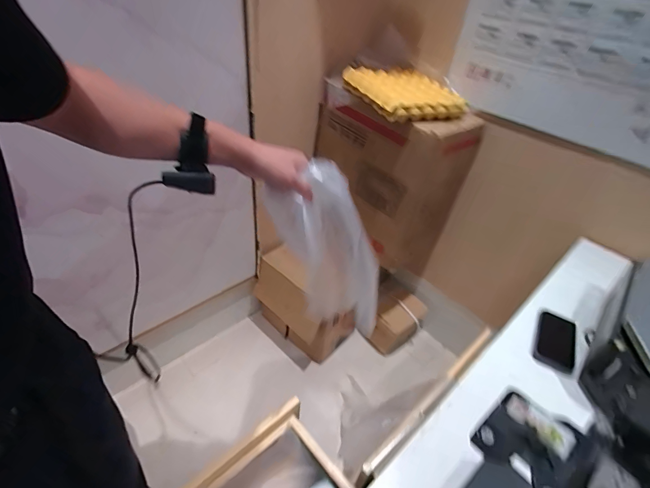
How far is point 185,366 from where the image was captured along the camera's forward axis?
146.4 cm

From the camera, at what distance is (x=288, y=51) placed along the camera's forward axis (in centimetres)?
133.4

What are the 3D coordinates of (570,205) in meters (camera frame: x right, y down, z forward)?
(0.766, -0.122, 1.104)

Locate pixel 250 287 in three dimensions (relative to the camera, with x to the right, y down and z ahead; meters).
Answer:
(-0.331, 0.192, 1.561)

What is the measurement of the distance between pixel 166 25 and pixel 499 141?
99.7 centimetres

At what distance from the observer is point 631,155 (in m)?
0.938

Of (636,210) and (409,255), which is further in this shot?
(409,255)

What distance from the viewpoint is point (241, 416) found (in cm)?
132.9

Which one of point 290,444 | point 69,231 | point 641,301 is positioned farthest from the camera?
point 69,231

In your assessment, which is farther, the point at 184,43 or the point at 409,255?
the point at 409,255

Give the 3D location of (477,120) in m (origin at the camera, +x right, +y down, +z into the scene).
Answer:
(0.478, -0.387, 1.108)

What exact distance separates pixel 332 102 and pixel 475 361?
0.911 m

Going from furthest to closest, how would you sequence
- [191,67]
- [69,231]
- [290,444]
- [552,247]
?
[552,247]
[191,67]
[69,231]
[290,444]

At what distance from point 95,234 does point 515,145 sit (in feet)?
3.996

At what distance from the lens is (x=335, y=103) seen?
119.4cm

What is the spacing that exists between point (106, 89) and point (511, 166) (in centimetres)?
107.5

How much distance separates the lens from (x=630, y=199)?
3.246ft

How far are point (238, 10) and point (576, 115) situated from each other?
990mm

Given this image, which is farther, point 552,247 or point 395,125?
point 552,247

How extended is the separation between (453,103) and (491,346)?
2.327 ft

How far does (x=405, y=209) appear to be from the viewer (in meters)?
1.341

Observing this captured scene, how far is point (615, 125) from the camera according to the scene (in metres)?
0.957

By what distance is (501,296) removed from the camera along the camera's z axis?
4.749 feet
